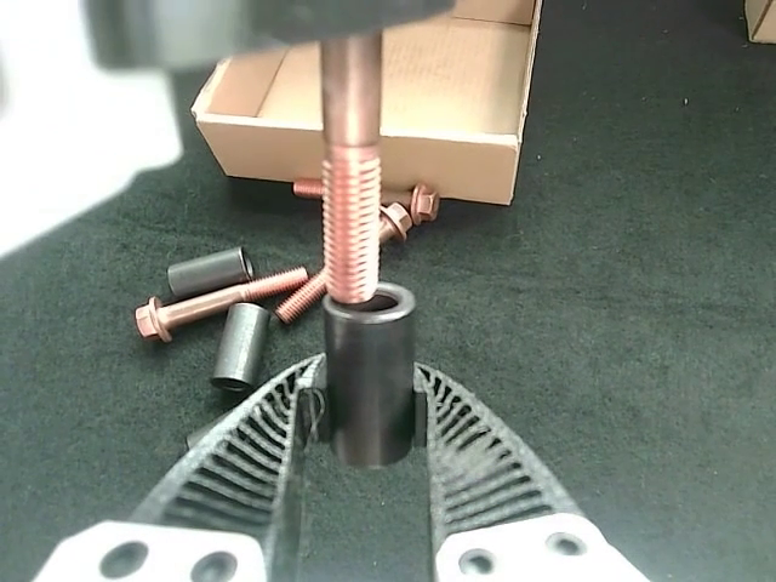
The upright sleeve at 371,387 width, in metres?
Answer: 0.019 m
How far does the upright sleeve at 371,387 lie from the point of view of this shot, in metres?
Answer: 0.114 m
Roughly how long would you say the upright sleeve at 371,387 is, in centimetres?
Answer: 3.7 cm
